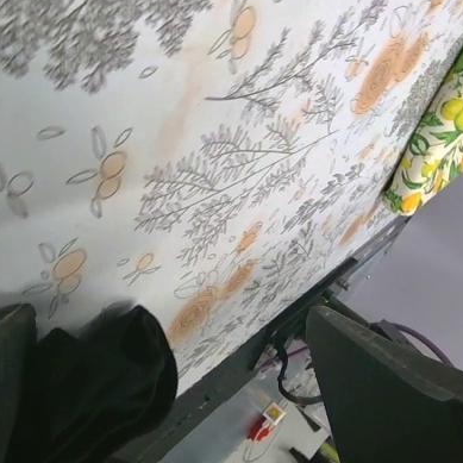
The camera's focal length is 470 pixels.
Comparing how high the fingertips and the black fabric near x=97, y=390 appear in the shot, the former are higher.
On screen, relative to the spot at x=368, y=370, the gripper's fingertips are higher.
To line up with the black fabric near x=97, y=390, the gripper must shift left.
